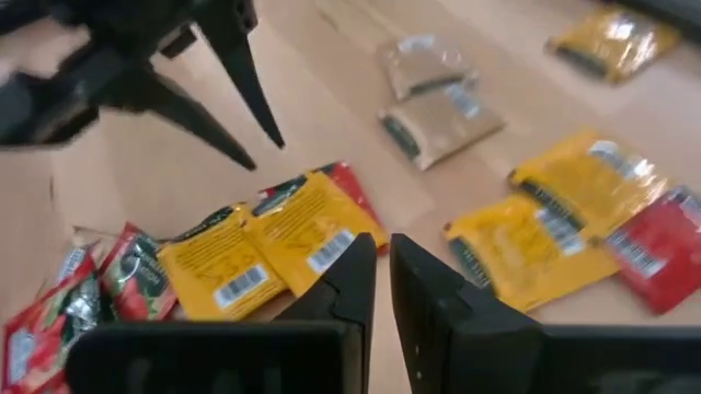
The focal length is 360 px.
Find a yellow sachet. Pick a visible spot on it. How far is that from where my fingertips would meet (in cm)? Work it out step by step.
Where the fingertips would meet: pixel (383, 255), depth ~ 10.9 cm
Yellow sachet: pixel (225, 280), depth ~ 21.2 cm
Ahead = object depth - fingertip depth = 21.2 - 10.9 = 10.3 cm
Right of the fingertips ~ -8.5 cm
Down from the fingertips ~ 3.3 cm
Total distance = sqrt(ahead**2 + right**2 + down**2) = sqrt(10.3**2 + (-8.5)**2 + 3.3**2) = 13.8 cm
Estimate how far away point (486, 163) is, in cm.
24.8
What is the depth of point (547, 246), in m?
0.20
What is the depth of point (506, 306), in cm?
6.4
